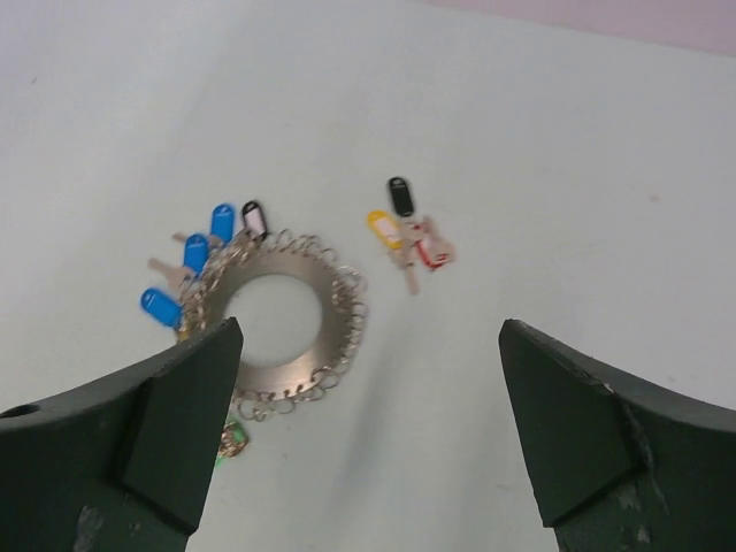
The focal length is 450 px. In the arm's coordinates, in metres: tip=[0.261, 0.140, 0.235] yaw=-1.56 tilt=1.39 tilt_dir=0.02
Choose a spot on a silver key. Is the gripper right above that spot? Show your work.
Silver key: at (177, 276)
Spot straight below the gripper: (387, 441)
Gap right in the image ≈ -0.190 m
Gap up in the image ≈ 0.144 m
Image right, in the arm's axes = (cos(yaw), sin(yaw)) = (cos(-1.56), sin(-1.56)) = (0.011, -1.000)
Image up, in the arm's axes = (-sin(yaw), cos(yaw)) = (1.000, 0.011)
Move = gap right × image right + gap up × image up = -0.190 × (0.011, -1.000) + 0.144 × (1.000, 0.011) = (0.142, 0.192) m
New position = tip + move = (0.261, 0.140) + (0.142, 0.192) = (0.403, 0.332) m
Distance to move = √(0.142² + 0.192²) = 0.239 m
Lined up (within 0.02 m)? 0.239 ≥ 0.02, so no
